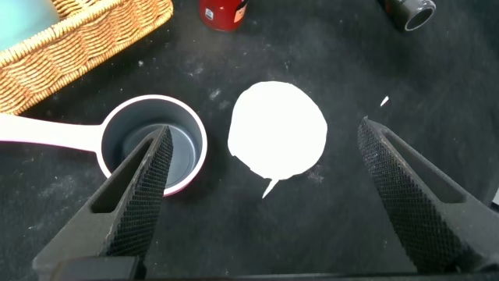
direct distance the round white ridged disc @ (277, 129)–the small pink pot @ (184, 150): 0.100 m.
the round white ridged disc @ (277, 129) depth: 0.260 m.
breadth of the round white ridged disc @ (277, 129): 0.103 m.
